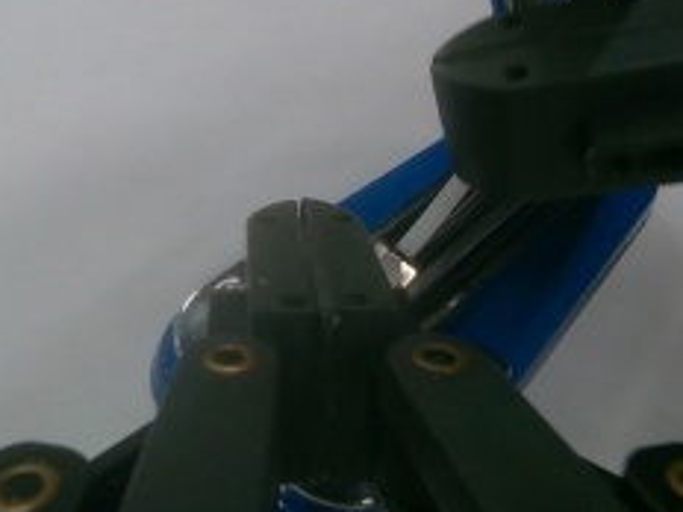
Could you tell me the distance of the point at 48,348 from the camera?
0.128 metres

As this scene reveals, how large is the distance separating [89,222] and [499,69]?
0.348 ft

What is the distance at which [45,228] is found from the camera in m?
0.148

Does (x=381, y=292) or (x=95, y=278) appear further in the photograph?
(x=95, y=278)

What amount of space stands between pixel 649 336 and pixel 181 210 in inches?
4.45

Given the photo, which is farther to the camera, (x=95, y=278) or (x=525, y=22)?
(x=95, y=278)

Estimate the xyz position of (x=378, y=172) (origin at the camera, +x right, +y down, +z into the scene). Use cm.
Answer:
(0.9, -2.3, 17.9)

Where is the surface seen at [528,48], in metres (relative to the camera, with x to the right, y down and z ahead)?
(0.024, -0.028, 0.089)

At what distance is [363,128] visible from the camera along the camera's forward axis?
0.190 metres

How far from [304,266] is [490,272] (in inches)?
2.59

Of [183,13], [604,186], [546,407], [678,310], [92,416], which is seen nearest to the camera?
[604,186]

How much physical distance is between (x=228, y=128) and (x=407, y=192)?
6.0 cm

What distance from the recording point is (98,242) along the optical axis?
14.8 cm

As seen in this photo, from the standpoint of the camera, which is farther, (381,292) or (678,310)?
(678,310)

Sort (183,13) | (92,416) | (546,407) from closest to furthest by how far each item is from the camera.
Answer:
1. (92,416)
2. (546,407)
3. (183,13)

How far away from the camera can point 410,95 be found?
0.666ft

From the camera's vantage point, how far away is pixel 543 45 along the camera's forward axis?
88 millimetres

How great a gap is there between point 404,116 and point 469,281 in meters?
0.090

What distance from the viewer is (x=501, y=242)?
0.431 feet

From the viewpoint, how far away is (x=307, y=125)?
7.36 inches

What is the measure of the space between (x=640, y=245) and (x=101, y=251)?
13.5 centimetres

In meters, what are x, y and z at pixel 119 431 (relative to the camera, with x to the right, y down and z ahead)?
(-0.043, 0.034, 0.121)

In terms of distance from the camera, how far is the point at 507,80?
86 millimetres
